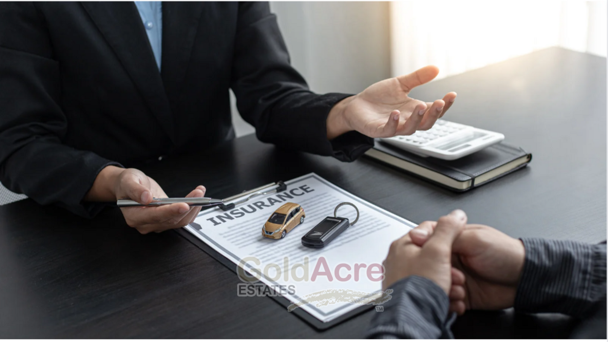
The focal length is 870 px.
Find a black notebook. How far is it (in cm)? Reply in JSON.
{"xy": [458, 167], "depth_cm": 122.1}
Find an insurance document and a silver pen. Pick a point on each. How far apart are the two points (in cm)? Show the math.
Insurance document: pixel (298, 263), depth ≈ 102.9 cm
Silver pen: pixel (171, 201), depth ≈ 111.9 cm
Difference in the image plane ≈ 17.8 cm
Depth difference = 111.9 − 102.9 = 9.0 cm
Total distance = √(difference in the image plane² + depth difference²) = √(17.8² + 9.0²) = 19.9 cm
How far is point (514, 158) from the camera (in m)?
1.229
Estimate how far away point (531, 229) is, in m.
1.069
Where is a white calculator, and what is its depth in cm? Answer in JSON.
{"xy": [446, 141], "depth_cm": 127.9}
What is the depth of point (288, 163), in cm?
133.4
